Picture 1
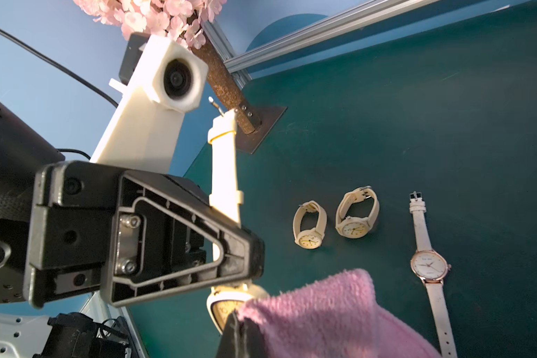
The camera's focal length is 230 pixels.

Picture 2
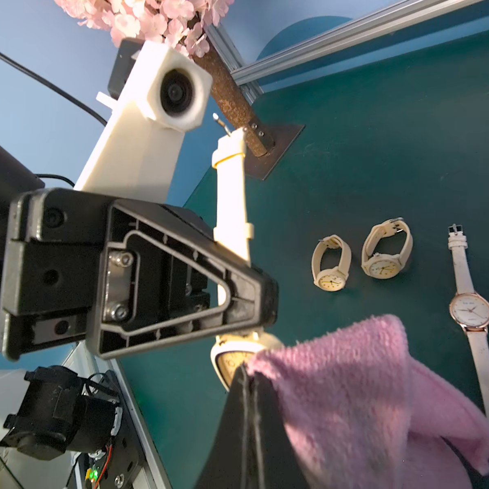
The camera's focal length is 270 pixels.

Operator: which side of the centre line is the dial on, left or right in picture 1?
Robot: right
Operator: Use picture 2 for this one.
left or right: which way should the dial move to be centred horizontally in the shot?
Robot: left
